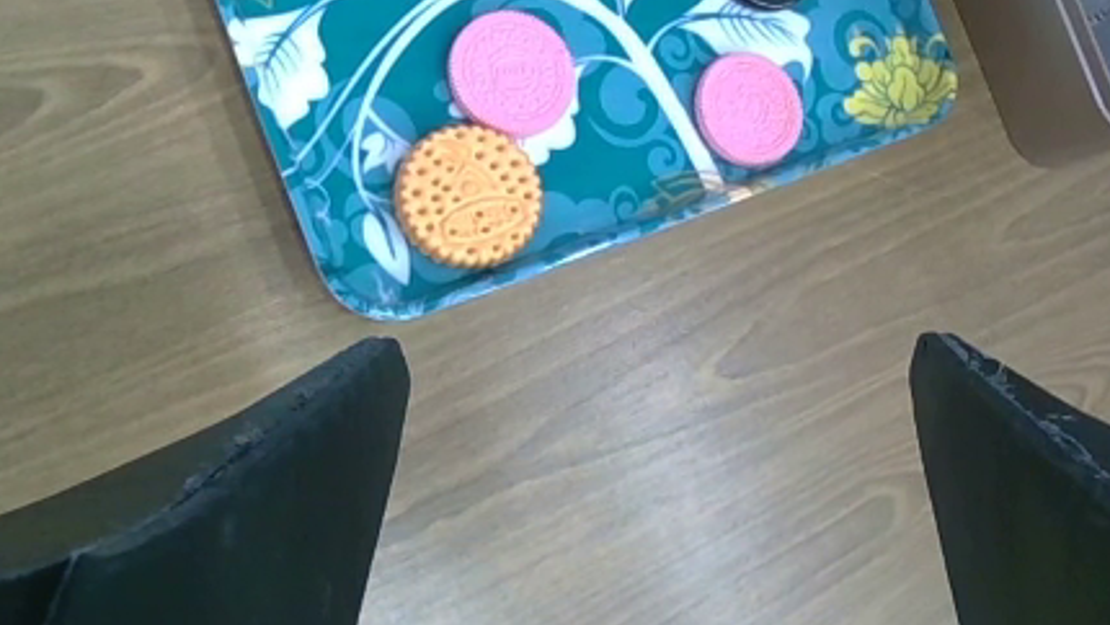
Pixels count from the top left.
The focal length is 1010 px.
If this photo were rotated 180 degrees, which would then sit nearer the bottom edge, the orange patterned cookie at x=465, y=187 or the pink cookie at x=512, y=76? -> The pink cookie
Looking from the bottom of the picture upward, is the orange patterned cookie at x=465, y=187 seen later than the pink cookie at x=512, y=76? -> No
